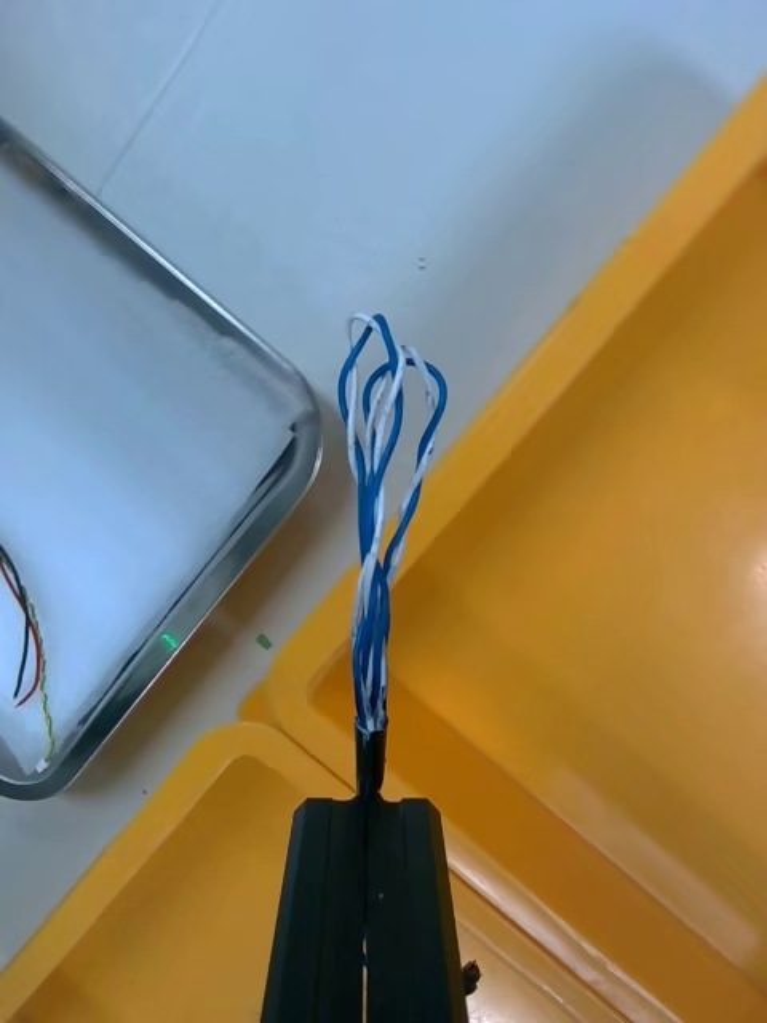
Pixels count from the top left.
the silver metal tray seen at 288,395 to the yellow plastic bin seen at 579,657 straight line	177mm
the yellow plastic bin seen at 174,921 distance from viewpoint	336mm
